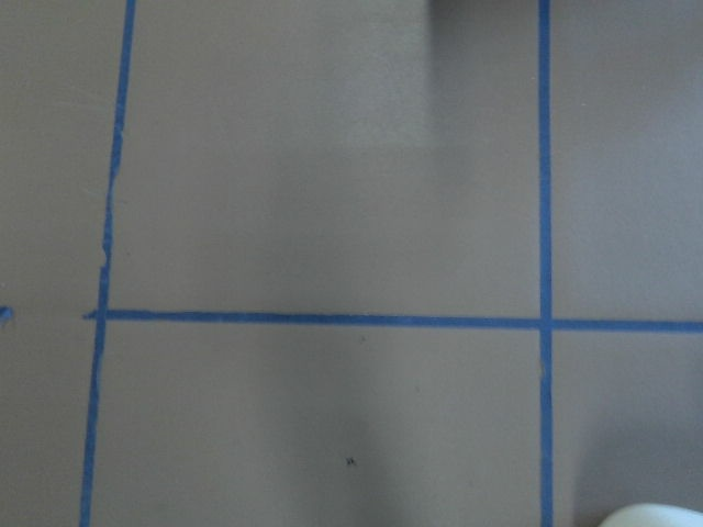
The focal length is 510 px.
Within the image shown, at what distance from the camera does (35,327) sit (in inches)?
18.63

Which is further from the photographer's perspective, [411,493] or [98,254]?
[98,254]

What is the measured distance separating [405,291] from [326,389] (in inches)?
4.40

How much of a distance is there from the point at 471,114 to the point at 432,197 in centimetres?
8.5

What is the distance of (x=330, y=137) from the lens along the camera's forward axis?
0.474 m

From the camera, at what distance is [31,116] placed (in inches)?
19.56

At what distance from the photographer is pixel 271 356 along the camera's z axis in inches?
17.97

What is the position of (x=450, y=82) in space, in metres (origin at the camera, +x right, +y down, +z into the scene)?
(0.091, -0.166, 0.472)

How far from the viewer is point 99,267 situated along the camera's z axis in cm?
47.5

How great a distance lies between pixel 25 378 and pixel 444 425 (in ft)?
1.262

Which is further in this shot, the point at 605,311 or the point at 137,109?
the point at 137,109

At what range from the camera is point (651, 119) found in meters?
0.456

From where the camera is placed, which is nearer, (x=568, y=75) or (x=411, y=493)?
(x=411, y=493)

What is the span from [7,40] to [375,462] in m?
0.546

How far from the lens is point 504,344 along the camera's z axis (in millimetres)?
444

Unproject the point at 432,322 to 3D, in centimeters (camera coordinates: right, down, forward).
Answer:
(7.0, 5.4, 45.0)

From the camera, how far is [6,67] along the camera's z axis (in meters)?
0.504

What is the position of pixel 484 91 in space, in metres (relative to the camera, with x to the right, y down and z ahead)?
(0.122, -0.157, 0.469)

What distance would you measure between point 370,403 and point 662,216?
305 mm

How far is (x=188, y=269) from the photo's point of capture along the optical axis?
47.0 cm

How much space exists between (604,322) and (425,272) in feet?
0.525
